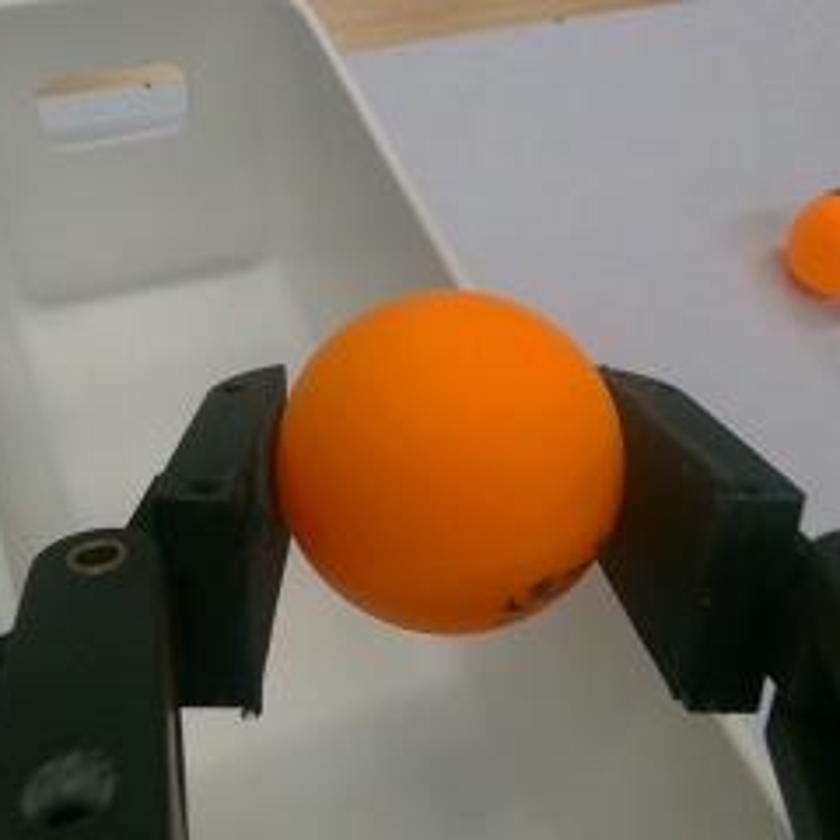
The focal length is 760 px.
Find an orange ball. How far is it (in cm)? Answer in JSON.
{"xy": [449, 439], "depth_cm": 8.1}
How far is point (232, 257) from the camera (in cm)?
25.9
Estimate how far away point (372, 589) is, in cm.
8.6
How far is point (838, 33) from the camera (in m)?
0.390
